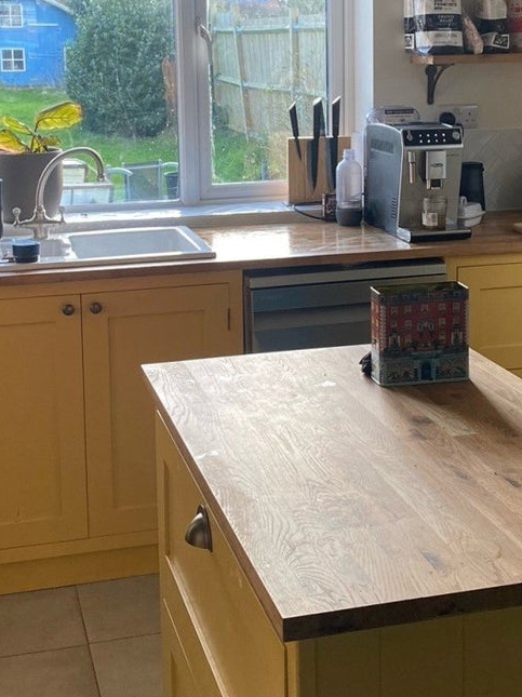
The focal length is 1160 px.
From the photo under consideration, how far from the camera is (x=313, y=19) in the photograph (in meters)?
3.84

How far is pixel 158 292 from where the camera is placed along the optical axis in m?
3.13

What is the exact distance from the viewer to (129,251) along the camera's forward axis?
3513mm

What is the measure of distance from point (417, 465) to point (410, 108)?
225 centimetres

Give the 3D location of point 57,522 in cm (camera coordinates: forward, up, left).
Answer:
(322, -46, 55)

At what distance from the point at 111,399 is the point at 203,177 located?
39.0 inches

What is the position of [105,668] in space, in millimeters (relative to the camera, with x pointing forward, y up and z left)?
(2901, -759, 372)

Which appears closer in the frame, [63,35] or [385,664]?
[385,664]

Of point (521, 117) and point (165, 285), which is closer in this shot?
point (165, 285)

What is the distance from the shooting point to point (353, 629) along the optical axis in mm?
1251

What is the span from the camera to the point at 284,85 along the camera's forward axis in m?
3.86

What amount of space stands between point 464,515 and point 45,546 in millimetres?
1978

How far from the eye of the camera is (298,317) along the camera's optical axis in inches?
126

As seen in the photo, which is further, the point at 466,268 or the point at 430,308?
the point at 466,268

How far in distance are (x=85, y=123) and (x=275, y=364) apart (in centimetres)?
187

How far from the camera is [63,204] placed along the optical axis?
12.1 ft

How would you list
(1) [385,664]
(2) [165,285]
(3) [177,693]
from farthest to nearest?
(2) [165,285] → (3) [177,693] → (1) [385,664]

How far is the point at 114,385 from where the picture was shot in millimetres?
3169

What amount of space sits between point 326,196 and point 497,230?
55cm

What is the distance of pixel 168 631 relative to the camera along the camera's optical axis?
2179 mm

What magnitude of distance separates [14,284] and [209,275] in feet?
1.69

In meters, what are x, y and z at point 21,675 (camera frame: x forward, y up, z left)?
(2.88, -0.77, 0.57)

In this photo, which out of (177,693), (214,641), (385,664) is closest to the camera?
(385,664)
